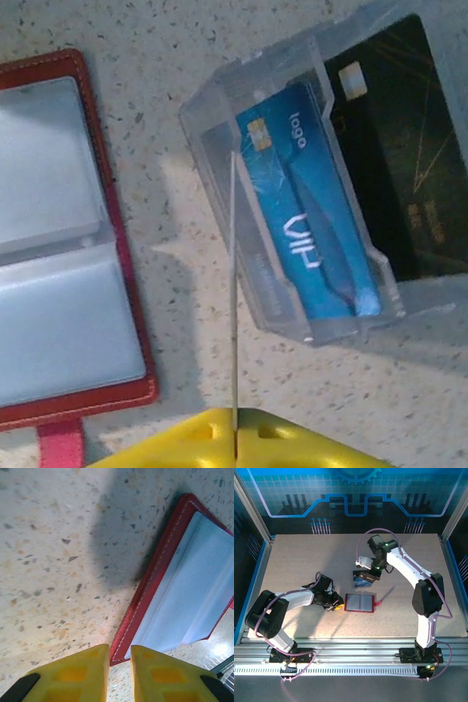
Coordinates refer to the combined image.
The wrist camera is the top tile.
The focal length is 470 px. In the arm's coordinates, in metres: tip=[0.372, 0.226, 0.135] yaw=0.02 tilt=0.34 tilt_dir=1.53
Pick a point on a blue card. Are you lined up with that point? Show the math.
Blue card: pixel (305, 218)
Going straight down, the gripper lands at: (230, 303)
Error right in the picture ≈ 0.028 m
Error up in the picture ≈ 0.038 m
Picture right, in the arm's axes = (cos(yaw), sin(yaw)) = (cos(0.02), sin(0.02)) = (1.000, 0.020)
Picture up, in the arm's axes = (-sin(yaw), cos(yaw)) = (-0.020, 1.000)
Move = error right × picture right + error up × picture up = 0.028 × (1.000, 0.020) + 0.038 × (-0.020, 1.000) = (0.027, 0.039) m
Target = tip + move = (0.372, 0.226) + (0.027, 0.039) = (0.399, 0.265) m
Length of the move = √(0.027² + 0.039²) = 0.047 m
Lined up (within 0.02 m)? 0.047 ≥ 0.02, so no
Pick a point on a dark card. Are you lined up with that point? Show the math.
Dark card: pixel (410, 167)
Going straight down, the gripper lands at: (230, 303)
Error right in the picture ≈ 0.061 m
Error up in the picture ≈ 0.056 m
Picture right, in the arm's axes = (cos(yaw), sin(yaw)) = (cos(0.02), sin(0.02)) = (1.000, 0.020)
Picture up, in the arm's axes = (-sin(yaw), cos(yaw)) = (-0.020, 1.000)
Move = error right × picture right + error up × picture up = 0.061 × (1.000, 0.020) + 0.056 × (-0.020, 1.000) = (0.060, 0.057) m
Target = tip + move = (0.372, 0.226) + (0.060, 0.057) = (0.432, 0.283) m
Length of the move = √(0.060² + 0.057²) = 0.083 m
Lined up (within 0.02 m)? 0.083 ≥ 0.02, so no
